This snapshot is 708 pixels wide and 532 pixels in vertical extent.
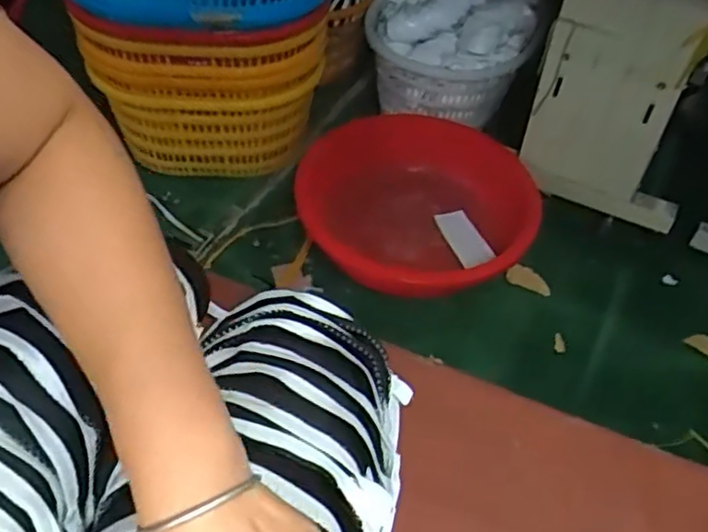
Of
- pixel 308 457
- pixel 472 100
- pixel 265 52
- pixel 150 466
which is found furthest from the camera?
pixel 472 100

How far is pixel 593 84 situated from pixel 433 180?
1.477 feet

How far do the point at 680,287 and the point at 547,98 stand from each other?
19.99 inches

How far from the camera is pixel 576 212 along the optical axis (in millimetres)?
1511

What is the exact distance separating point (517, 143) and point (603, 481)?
1085 mm

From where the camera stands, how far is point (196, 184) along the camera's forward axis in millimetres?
1690

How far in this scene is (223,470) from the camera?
0.330m

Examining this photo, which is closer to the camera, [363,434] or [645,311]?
[363,434]

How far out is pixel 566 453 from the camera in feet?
1.938

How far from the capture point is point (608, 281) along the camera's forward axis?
57.10 inches

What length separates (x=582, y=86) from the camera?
1.331 m

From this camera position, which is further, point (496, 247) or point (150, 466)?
point (496, 247)

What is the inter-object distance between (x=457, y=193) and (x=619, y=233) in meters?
0.382

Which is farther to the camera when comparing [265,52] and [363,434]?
[265,52]

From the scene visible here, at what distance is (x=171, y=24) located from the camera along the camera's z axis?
4.758ft

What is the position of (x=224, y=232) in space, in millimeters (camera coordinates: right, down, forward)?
(-326, -85, 1667)

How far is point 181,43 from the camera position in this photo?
140.9cm

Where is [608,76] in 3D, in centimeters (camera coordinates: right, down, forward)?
(49.6, -36.9, 129.0)

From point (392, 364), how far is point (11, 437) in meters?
0.314

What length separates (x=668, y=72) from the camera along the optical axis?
48.73 inches

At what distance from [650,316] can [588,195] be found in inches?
11.55

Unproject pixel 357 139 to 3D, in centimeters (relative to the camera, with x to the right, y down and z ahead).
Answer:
(0.8, -31.1, 162.7)

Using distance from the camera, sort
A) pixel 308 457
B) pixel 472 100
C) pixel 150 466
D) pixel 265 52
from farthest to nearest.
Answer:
pixel 472 100
pixel 265 52
pixel 308 457
pixel 150 466
